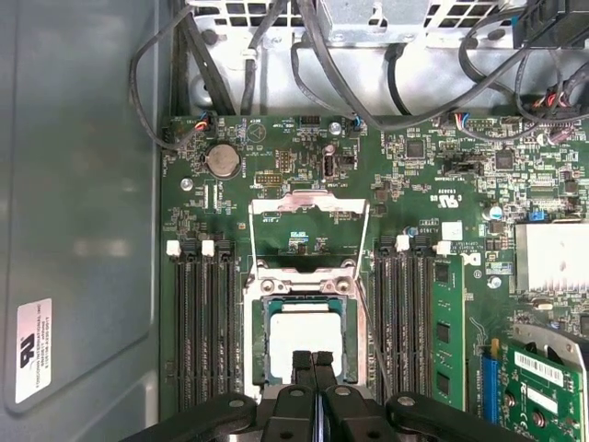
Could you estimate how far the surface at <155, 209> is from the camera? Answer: 22.4 centimeters
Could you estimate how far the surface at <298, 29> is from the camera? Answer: 24.5 centimeters
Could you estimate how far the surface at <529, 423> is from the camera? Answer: 18.9 centimeters
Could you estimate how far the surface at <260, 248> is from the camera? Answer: 23.0 centimeters
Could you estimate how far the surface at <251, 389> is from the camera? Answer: 22.4 centimeters
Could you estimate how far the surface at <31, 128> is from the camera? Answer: 11.6 centimeters
